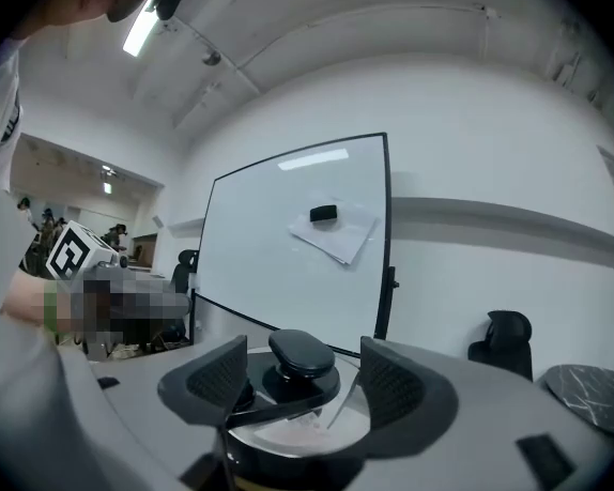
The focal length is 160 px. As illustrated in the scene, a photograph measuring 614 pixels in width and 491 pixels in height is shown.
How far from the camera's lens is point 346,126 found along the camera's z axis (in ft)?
2.85

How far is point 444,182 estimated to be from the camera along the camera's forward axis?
57.5 cm

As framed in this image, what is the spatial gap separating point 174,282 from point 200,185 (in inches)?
43.28

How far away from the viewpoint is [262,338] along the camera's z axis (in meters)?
1.01

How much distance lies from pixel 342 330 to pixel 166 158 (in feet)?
10.49

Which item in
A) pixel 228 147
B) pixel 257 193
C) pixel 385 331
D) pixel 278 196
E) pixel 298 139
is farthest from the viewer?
pixel 228 147

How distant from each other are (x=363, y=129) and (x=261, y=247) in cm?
86.7

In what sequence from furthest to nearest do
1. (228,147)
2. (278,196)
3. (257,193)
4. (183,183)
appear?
1. (183,183)
2. (228,147)
3. (257,193)
4. (278,196)

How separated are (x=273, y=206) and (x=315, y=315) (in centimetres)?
52.5

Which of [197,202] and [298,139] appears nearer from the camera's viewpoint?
[298,139]

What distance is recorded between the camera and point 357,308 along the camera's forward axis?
1.660ft

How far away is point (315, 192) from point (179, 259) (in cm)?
150.4

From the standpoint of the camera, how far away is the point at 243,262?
79.3cm

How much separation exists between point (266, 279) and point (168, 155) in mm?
2856

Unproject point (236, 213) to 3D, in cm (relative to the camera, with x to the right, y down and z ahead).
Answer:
(-40.6, -19.2, 89.5)

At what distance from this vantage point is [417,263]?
68.8 cm

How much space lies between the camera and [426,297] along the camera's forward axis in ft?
2.08

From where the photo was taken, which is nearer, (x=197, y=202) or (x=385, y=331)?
(x=385, y=331)

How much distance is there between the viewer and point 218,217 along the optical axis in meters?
0.98

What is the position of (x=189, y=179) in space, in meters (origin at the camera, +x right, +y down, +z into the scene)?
(-1.582, -0.935, 1.855)

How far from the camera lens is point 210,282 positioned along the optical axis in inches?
35.76

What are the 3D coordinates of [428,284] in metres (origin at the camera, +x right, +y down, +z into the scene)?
(0.573, 0.171, 0.645)

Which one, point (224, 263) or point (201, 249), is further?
point (201, 249)
